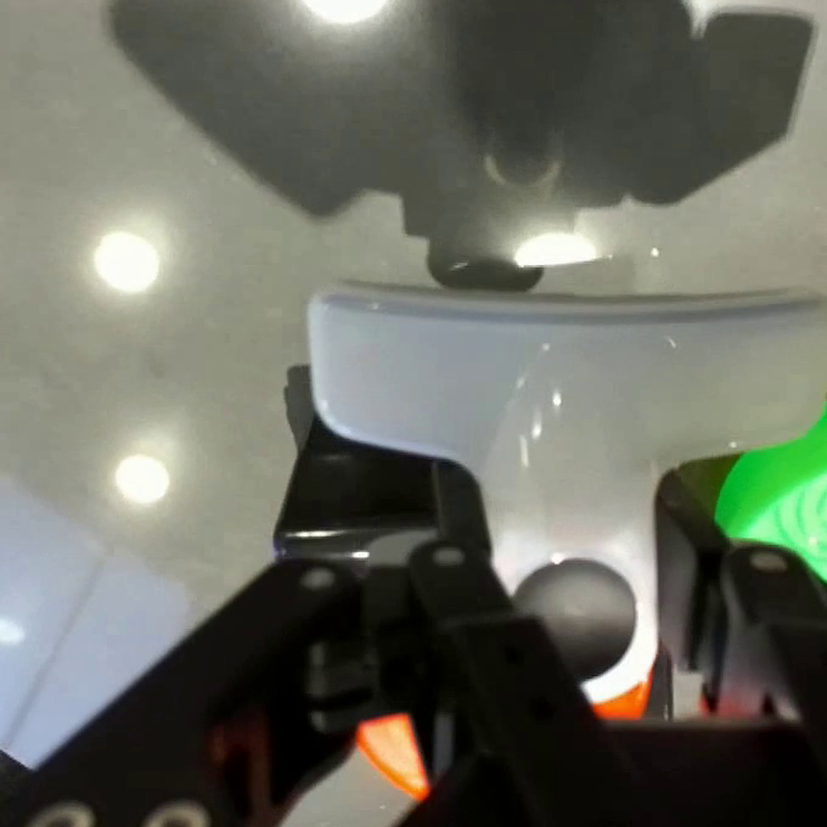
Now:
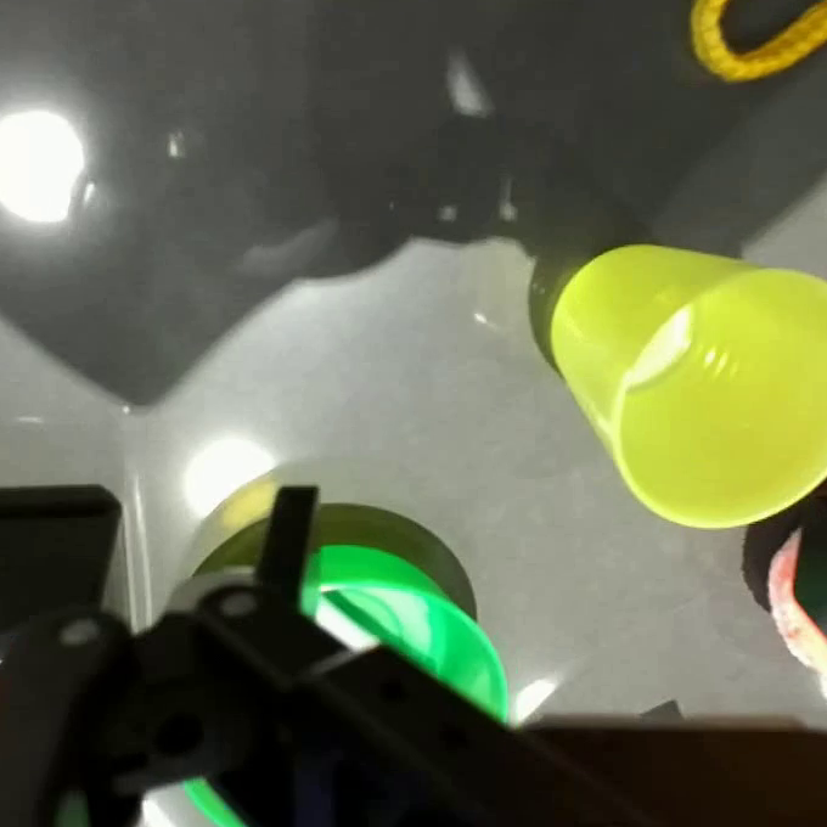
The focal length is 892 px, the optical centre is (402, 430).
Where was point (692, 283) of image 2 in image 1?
out of view
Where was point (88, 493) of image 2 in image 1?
hidden
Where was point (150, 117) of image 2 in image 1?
out of view
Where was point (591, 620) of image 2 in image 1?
out of view
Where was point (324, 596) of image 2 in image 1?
out of view
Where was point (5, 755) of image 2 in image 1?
on the gripper
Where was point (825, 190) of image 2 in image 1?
out of view
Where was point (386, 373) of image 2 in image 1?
out of view
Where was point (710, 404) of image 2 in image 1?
out of view
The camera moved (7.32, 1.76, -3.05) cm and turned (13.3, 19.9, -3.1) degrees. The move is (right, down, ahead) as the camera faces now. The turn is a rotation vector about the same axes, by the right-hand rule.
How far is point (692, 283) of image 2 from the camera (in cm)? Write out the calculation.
In image 1: out of view, so can't triangulate
Estimated depth ≈ 24.1 cm
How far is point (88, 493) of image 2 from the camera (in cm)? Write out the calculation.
In image 1: hidden, so can't triangulate
Estimated depth ≈ 31.6 cm
